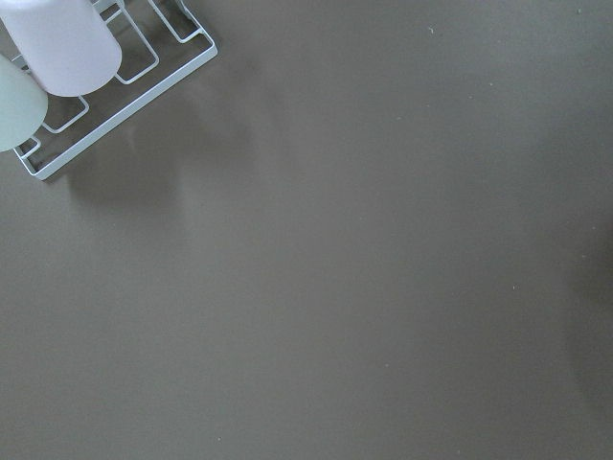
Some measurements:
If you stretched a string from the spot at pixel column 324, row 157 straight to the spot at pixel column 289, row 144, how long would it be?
approx 37 millimeters

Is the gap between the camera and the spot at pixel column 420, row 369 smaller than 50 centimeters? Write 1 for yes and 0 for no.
1

